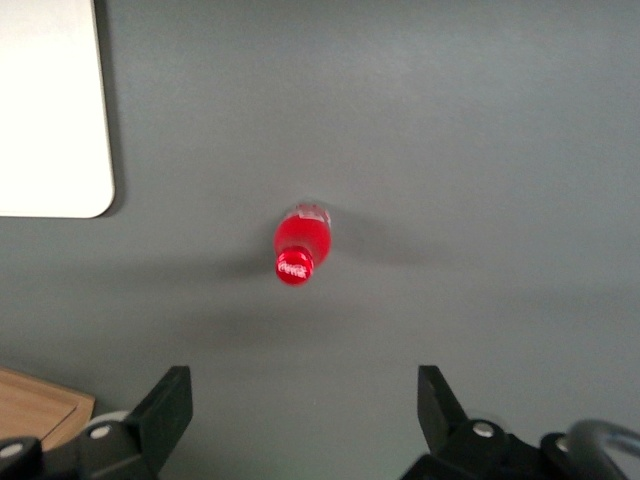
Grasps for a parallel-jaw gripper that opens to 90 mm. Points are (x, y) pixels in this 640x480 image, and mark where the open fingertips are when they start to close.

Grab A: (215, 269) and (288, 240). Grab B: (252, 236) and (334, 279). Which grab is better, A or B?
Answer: B

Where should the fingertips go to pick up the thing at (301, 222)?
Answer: [[265, 238], [330, 255]]

